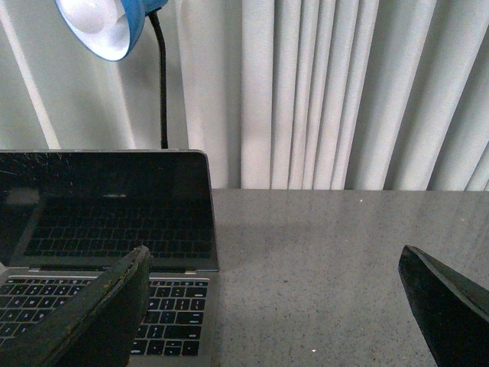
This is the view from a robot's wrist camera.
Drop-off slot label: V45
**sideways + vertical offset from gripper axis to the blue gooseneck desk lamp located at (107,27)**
The offset is 17.0 cm to the left and 5.5 cm up.

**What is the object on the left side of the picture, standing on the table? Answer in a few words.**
An open laptop

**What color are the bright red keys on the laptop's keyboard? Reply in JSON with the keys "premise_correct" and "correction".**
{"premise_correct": false, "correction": "The keys are black, not bright red."}

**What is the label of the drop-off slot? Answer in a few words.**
V45

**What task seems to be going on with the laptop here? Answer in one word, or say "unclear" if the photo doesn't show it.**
Unclear

